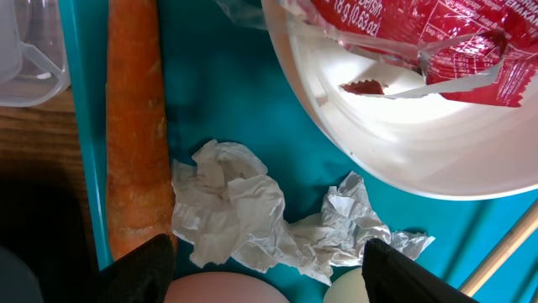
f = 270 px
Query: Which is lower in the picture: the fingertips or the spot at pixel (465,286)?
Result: The spot at pixel (465,286)
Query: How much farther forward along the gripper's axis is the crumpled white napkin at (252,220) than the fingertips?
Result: Around 2.4 cm
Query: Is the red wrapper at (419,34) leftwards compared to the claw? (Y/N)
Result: N
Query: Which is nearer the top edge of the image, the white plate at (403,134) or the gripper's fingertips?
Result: The white plate at (403,134)
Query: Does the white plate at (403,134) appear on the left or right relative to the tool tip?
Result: Right
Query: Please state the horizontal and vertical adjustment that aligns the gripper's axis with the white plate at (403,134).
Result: Right: 6.2 cm, then up: 2.5 cm
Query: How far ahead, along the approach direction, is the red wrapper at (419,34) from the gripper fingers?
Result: Around 2.3 cm
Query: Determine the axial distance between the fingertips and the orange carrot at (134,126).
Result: Around 2.2 cm
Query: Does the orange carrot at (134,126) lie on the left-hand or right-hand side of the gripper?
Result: Left
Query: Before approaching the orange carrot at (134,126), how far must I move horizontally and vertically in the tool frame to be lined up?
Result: Left: 4.8 cm, then up: 3.7 cm
